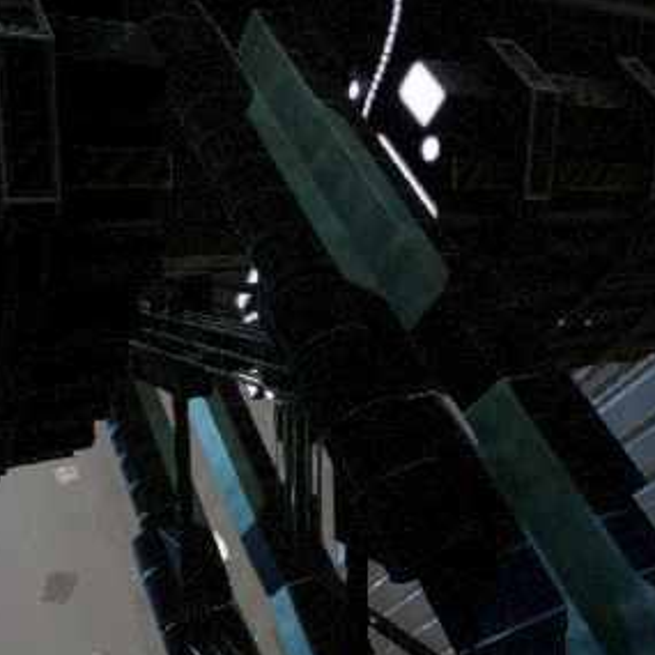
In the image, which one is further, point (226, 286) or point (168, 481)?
point (226, 286)

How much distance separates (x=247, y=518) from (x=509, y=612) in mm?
3131

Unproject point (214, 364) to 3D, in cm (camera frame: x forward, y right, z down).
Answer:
(401, -64, 21)

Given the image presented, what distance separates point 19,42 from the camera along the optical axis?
2793mm

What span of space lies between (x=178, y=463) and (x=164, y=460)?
0.78m

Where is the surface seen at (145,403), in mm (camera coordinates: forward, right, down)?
(5656, -1458, 603)

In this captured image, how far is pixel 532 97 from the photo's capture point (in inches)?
182

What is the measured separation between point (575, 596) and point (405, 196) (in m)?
2.18

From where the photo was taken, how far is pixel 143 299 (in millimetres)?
4783

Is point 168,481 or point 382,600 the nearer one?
point 168,481

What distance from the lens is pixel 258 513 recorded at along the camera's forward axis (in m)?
5.48

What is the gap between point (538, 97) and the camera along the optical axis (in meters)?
4.65

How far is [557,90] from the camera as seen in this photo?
474 cm

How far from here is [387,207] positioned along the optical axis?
4011 mm

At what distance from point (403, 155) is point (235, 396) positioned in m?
2.48

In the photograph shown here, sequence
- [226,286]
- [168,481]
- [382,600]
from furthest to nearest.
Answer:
[382,600] > [226,286] > [168,481]

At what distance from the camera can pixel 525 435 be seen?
11.2 feet

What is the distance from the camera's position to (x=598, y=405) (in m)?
18.5

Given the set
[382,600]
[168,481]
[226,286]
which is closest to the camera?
[168,481]

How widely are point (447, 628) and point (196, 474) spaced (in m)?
64.0

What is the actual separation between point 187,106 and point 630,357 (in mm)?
6428

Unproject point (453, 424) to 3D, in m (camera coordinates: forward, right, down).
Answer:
(3.18, 0.51, 0.41)
